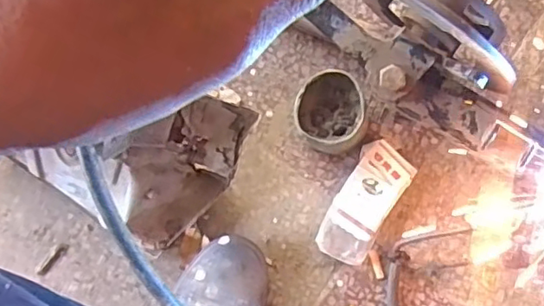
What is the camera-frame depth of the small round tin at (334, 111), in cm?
66.5
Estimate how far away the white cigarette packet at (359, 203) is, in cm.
65.5
